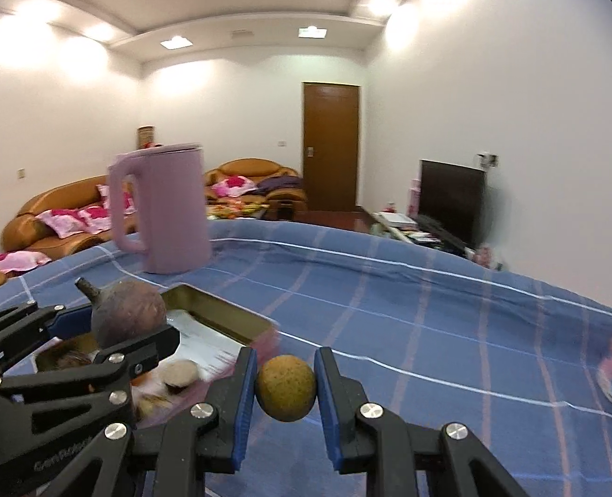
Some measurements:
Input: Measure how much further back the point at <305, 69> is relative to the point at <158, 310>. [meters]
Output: 3.68
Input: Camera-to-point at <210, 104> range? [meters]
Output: 3.88
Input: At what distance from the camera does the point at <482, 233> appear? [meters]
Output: 1.51
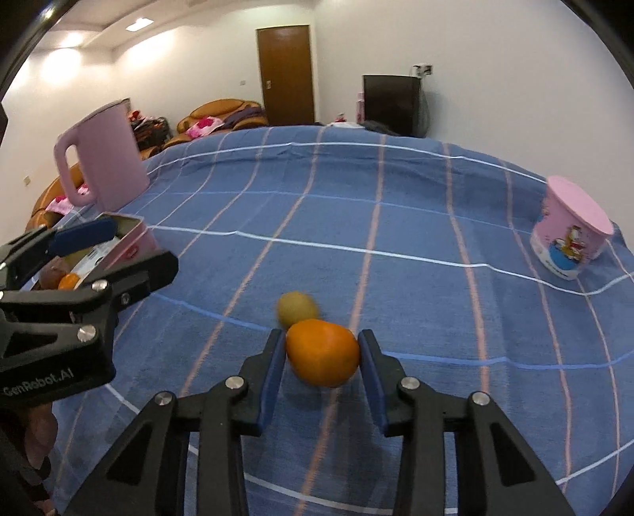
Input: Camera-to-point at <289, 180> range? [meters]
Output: 0.31
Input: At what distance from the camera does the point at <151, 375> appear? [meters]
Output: 0.13
